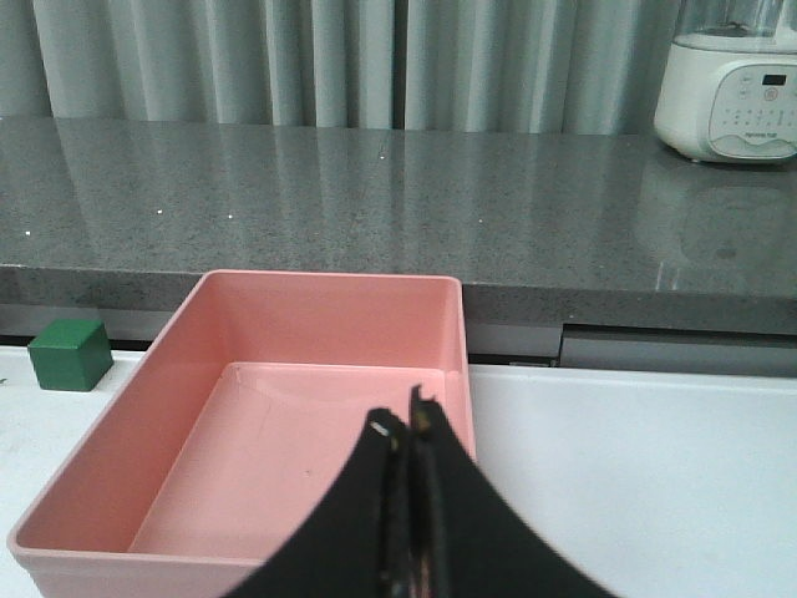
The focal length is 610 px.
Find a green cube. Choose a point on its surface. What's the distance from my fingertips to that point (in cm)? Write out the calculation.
Where the fingertips would meet: pixel (410, 452), depth: about 11.7 cm
Green cube: pixel (70, 354), depth: about 56.0 cm
Ahead = object depth - fingertip depth = 56.0 - 11.7 = 44.3 cm
Right of the fingertips: about -29.6 cm
Down from the fingertips: about 3.1 cm
Straight-line distance = sqrt(ahead^2 + right^2 + down^2) = sqrt(44.3^2 + (-29.6)^2 + 3.1^2) = 53.4 cm
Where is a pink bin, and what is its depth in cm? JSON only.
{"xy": [228, 435], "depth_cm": 52.1}
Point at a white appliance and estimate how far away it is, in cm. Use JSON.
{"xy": [726, 109], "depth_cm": 88.1}
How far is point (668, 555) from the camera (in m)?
0.428
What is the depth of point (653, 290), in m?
0.580
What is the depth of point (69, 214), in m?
0.725
